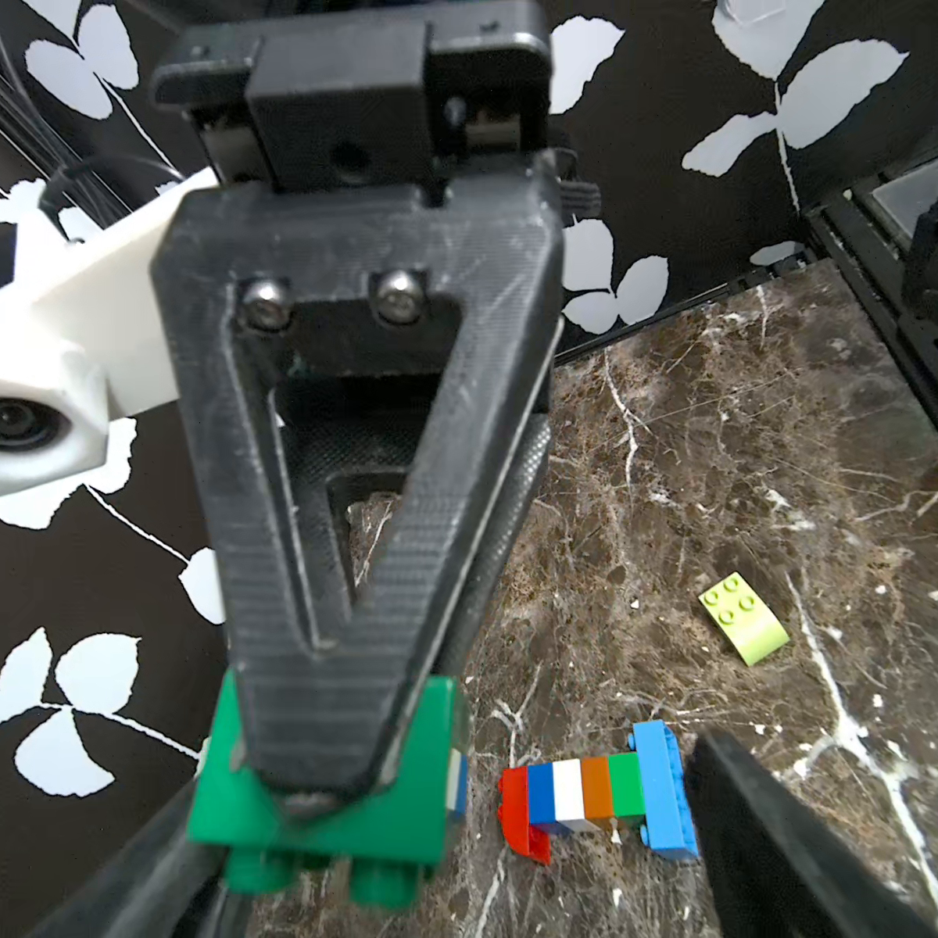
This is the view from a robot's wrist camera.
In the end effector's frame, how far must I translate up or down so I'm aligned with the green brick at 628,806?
23.0 cm down
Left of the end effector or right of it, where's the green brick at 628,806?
right
